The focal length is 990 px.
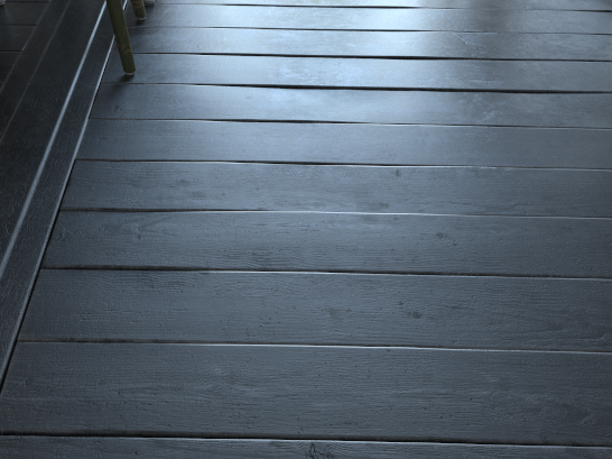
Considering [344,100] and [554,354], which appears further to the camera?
[344,100]

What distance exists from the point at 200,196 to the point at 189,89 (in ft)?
1.48

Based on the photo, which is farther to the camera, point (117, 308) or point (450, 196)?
point (450, 196)

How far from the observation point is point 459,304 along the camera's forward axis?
1.52m

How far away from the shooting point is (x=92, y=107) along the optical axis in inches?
79.8

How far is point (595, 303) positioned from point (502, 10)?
1.29 metres

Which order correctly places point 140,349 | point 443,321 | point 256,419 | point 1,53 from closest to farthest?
point 256,419, point 140,349, point 443,321, point 1,53

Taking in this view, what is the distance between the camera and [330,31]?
244cm

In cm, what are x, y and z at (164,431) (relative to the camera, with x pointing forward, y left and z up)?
(127, 18, -24)

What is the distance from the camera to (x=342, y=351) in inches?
55.5

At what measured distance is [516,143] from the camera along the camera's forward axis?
197cm

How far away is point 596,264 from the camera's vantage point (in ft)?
5.33

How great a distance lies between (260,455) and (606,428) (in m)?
0.43

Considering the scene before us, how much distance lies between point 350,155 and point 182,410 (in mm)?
737

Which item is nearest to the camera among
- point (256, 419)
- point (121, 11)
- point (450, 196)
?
point (256, 419)

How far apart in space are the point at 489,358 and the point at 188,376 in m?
0.41

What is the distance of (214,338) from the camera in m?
1.42

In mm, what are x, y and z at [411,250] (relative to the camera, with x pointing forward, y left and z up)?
(1624, -167, -30)

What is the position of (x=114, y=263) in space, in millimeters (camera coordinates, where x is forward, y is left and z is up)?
(1550, 296, -52)

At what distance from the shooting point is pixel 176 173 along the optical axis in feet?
5.90

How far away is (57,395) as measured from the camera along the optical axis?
51.3 inches

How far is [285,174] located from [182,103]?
36 centimetres

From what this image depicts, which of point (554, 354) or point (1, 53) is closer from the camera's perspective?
point (554, 354)
